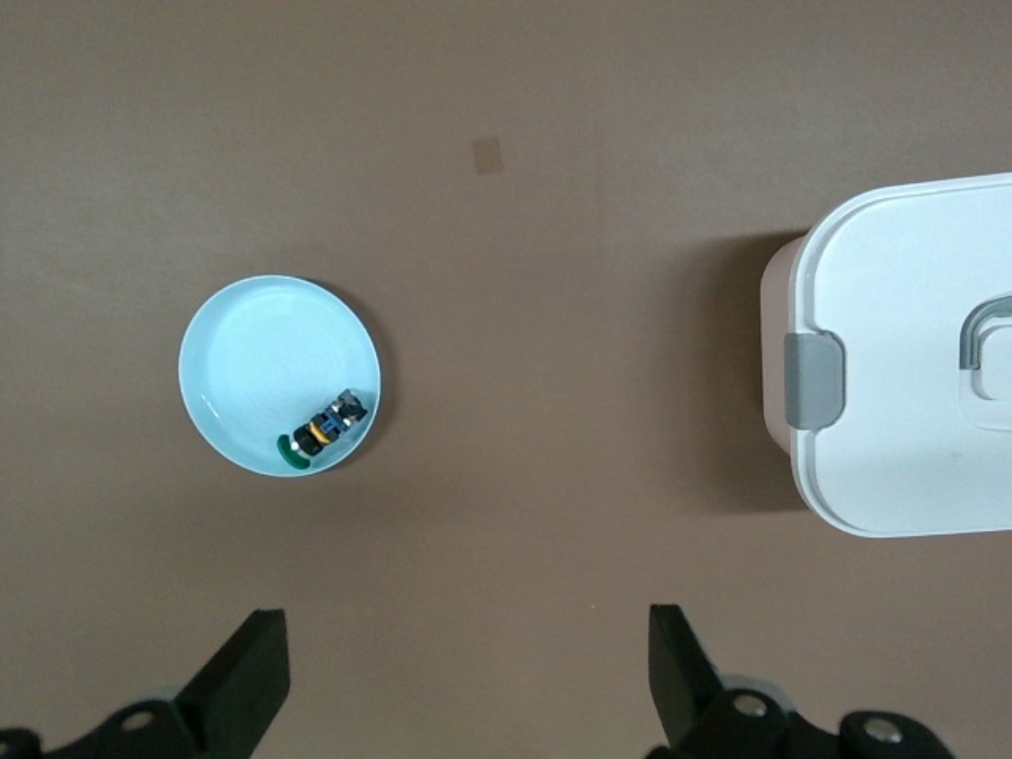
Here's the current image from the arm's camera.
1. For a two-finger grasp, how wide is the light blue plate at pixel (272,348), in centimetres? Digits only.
18
